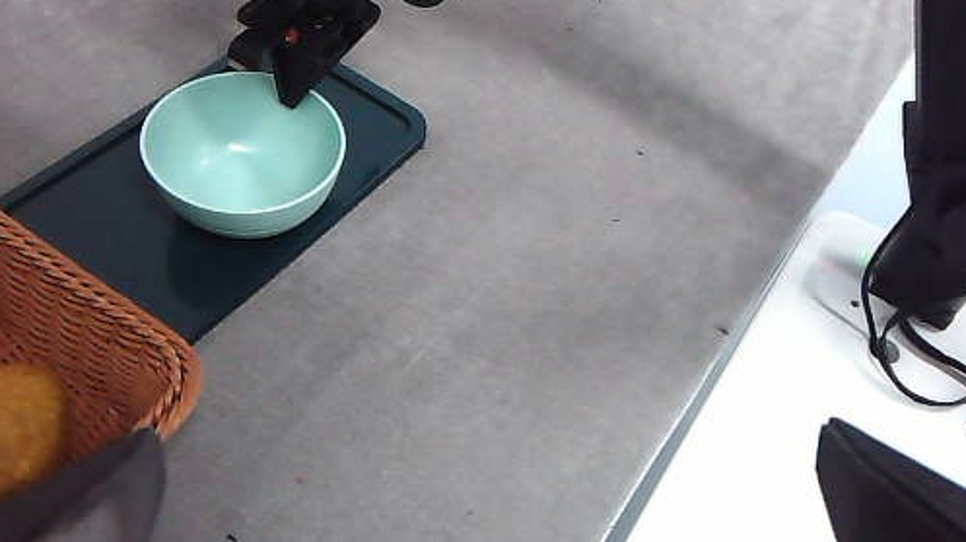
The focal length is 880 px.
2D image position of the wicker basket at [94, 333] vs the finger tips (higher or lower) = Higher.
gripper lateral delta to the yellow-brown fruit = 230 millimetres left.
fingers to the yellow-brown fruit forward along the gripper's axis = 249 millimetres.
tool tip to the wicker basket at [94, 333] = 399 millimetres.
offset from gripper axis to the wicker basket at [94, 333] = 210 millimetres left, then 138 millimetres down.
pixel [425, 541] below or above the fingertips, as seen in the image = Below.
